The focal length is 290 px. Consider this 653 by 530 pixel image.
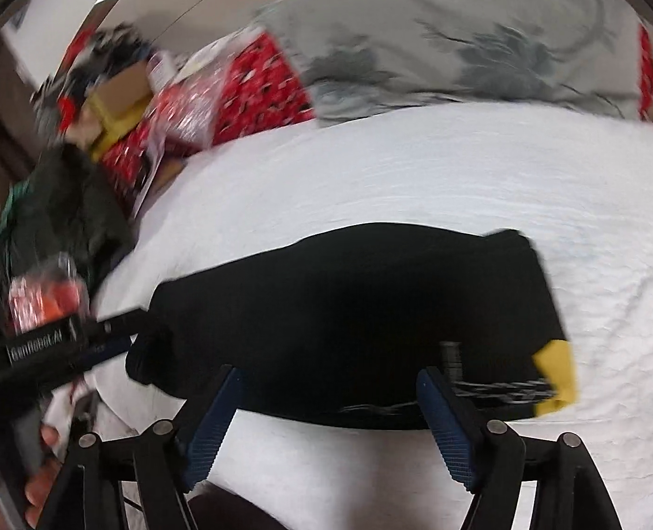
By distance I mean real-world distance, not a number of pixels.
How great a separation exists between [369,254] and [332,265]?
3.1 centimetres

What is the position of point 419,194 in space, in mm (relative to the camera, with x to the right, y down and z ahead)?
(92, -72, 273)

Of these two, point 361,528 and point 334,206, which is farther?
point 334,206

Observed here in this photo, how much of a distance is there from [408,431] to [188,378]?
19.7cm

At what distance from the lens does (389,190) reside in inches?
11.49

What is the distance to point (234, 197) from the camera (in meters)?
0.416

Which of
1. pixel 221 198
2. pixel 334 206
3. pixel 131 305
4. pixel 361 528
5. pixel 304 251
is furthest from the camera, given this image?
pixel 221 198

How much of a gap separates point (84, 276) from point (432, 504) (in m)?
0.643

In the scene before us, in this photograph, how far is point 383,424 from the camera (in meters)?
0.161

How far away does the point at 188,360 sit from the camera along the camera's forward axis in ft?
0.791

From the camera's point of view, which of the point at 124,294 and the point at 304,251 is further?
the point at 124,294

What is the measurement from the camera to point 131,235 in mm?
498

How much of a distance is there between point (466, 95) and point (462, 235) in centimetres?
35.2

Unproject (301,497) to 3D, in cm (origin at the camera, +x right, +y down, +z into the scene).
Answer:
(-1.8, 16.3, 15.6)

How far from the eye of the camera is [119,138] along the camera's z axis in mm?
702

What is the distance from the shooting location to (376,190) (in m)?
0.298

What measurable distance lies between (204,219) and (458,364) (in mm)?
395

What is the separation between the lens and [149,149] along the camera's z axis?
0.658 m

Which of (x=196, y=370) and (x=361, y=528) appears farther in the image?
(x=196, y=370)

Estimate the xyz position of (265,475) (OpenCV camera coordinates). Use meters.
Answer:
(-0.047, 0.159, 0.175)

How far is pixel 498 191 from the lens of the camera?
23.9 cm

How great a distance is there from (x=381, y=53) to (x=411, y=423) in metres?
0.483

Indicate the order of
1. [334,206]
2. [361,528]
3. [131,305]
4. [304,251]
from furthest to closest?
[131,305], [334,206], [304,251], [361,528]
